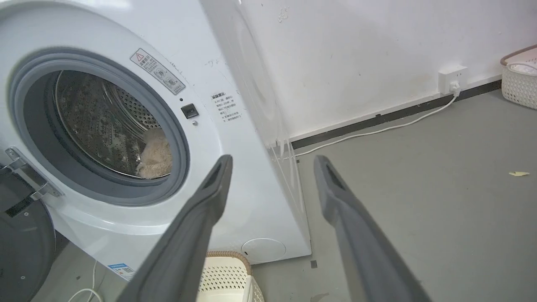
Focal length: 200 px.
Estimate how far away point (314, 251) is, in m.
0.571
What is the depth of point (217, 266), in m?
0.516
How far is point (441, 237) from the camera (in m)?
0.481
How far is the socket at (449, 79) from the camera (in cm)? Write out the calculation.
True size ~ 10.6 cm
Edge pixels: (438, 79), (467, 79)
Apparent size = 467 - 438 = 29 px
Distance from the camera = focal length * true size / apparent size = 200 * 10.6 / 29 = 73.1 cm
